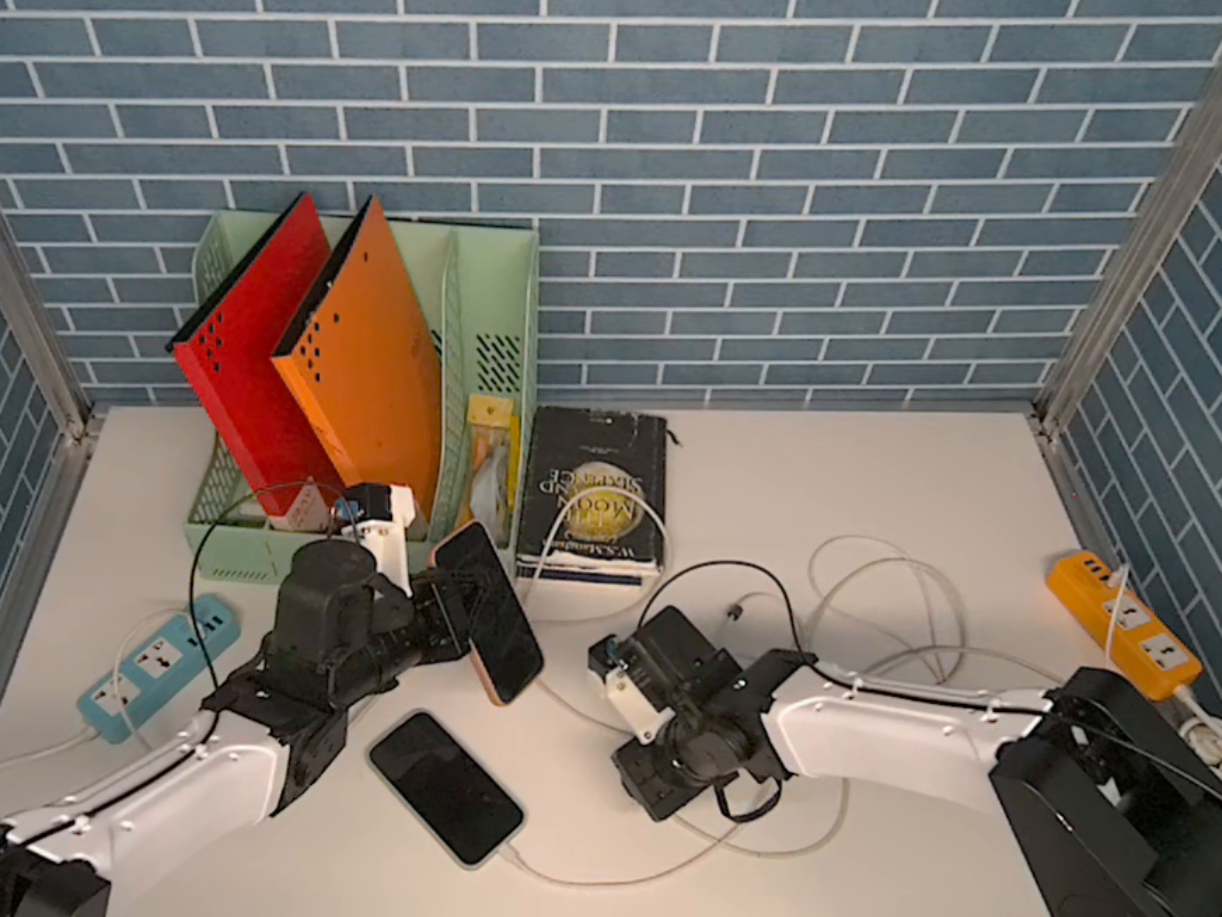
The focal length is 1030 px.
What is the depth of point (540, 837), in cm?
90.6
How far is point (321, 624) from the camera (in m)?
0.657
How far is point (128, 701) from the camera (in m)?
0.949
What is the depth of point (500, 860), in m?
0.890
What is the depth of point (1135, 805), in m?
0.521
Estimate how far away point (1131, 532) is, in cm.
113.3
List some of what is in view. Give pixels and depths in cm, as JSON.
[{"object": "phone with blue case", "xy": [467, 812], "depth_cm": 91.3}, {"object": "orange power strip", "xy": [1089, 588], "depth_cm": 104.4}, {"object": "red folder", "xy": [229, 347], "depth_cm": 88.7}, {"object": "black book", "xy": [594, 512], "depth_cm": 110.2}, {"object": "yellow item in organizer", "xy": [493, 494], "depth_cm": 109.6}, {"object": "orange folder", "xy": [349, 351], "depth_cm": 88.6}]
